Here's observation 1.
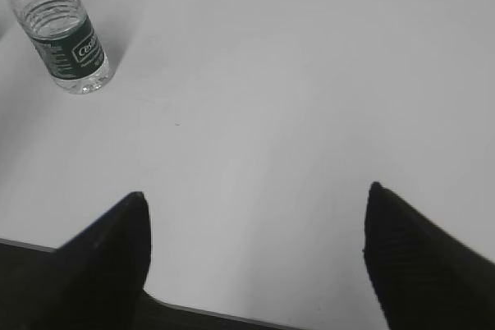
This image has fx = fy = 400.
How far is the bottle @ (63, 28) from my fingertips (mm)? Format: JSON {"result_mm": 323}
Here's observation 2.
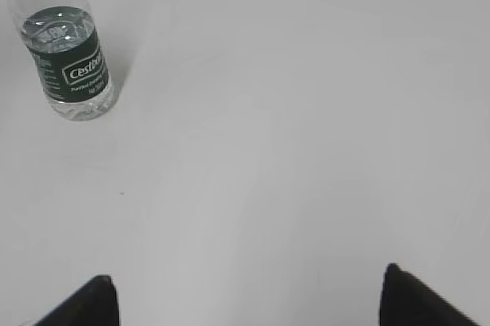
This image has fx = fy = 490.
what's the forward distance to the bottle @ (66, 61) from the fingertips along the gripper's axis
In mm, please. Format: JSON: {"result_mm": 306}
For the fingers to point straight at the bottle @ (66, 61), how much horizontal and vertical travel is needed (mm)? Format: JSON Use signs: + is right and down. {"right_mm": -139, "down_mm": -14}
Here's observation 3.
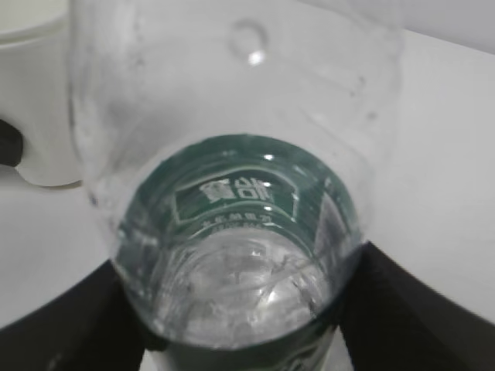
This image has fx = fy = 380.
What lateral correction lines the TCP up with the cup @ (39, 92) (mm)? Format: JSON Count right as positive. {"right_mm": -89}
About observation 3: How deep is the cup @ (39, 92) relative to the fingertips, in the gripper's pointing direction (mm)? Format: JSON {"result_mm": 69}
